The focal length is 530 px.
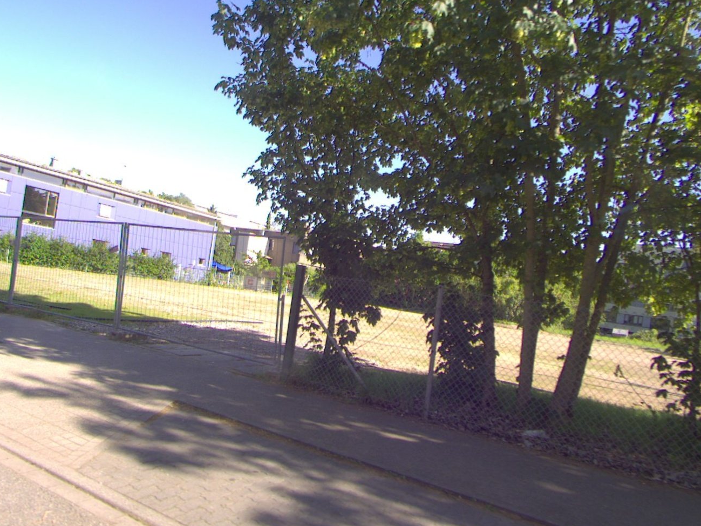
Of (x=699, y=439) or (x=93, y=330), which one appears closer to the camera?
(x=699, y=439)

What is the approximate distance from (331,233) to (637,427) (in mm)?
4571

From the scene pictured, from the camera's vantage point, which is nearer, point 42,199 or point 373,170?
point 373,170

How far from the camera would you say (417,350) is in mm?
15653

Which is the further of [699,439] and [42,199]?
[42,199]

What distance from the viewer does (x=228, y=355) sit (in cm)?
958

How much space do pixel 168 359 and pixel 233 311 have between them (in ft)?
35.4

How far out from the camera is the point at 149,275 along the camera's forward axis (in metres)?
37.6

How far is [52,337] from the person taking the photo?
854cm

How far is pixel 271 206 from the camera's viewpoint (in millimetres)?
7976

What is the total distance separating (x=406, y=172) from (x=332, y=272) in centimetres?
190

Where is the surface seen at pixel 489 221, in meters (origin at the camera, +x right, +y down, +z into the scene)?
(1.89, -0.54, 7.45)

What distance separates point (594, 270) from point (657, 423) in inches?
84.3

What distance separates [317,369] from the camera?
7.78m

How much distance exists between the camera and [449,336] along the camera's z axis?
7.21 meters

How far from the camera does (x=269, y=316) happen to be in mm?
19085

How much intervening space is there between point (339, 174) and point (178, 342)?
4.47 meters

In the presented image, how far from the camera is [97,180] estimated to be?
4408 cm

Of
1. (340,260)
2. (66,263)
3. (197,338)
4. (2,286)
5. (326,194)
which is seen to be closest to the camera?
(340,260)

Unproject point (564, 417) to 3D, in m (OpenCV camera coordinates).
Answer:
(2.47, 1.73, 6.31)

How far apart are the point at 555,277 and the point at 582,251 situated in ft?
4.87

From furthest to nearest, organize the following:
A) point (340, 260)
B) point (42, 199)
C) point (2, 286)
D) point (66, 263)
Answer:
point (42, 199) → point (66, 263) → point (2, 286) → point (340, 260)

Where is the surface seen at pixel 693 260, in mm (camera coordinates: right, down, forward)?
(4307, -30, 7023)
